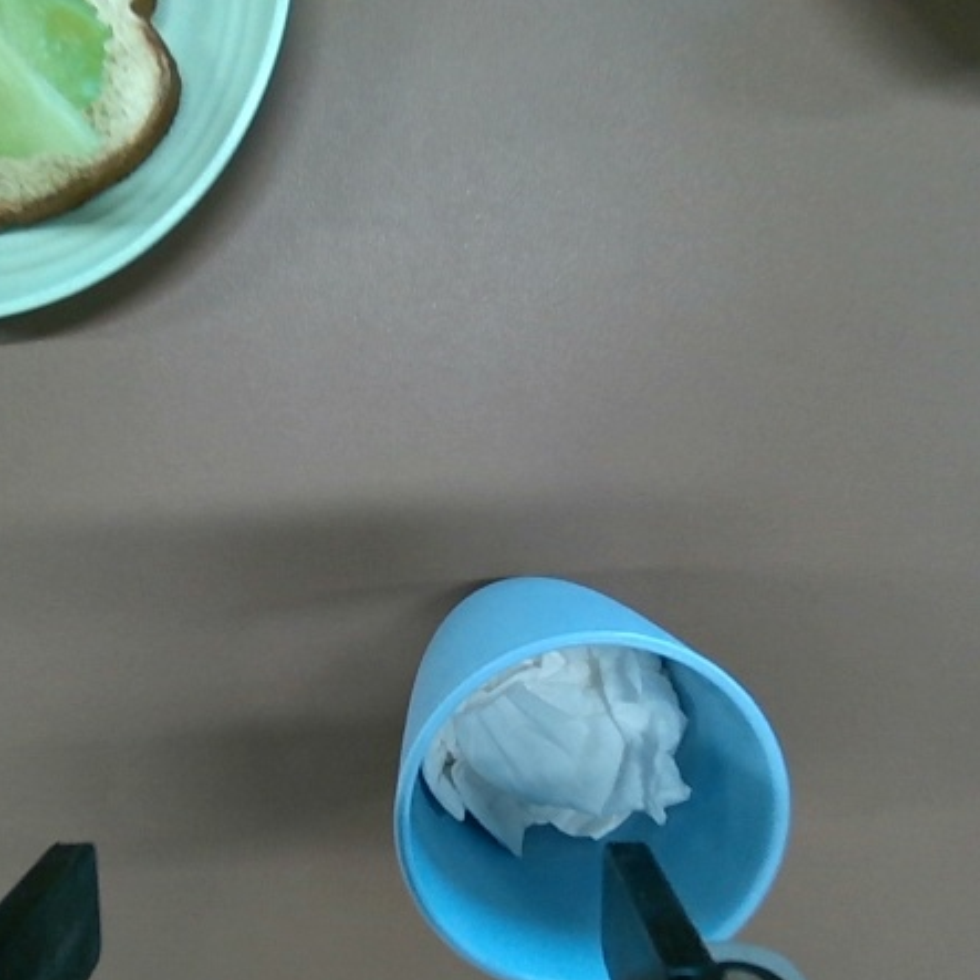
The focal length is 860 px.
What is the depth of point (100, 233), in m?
0.237
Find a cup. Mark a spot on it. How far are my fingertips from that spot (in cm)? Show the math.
Where the fingertips would meet: at (353, 860), depth ≈ 16.4 cm
Cup: at (520, 919), depth ≈ 19.7 cm
Ahead = object depth - fingertip depth = 19.7 - 16.4 = 3.3 cm
Right of the fingertips ≈ 3.7 cm
Down from the fingertips ≈ 2.6 cm
Total distance = √(ahead² + right² + down²) = √(3.3² + 3.7² + 2.6²) = 5.6 cm
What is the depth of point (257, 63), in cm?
21.9
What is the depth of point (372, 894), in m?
0.285
